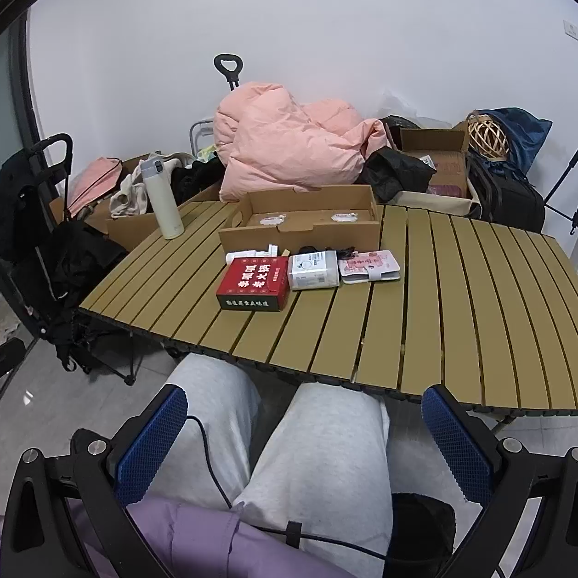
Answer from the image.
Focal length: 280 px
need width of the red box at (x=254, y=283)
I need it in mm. 114 mm
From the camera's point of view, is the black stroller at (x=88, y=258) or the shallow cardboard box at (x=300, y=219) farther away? The black stroller
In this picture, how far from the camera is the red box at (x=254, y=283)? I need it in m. 0.451 m
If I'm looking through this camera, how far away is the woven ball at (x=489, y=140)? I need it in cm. 75.9 cm
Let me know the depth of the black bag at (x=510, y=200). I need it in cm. 68.9 cm
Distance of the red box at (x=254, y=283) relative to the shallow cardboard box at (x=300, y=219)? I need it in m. 0.283 m
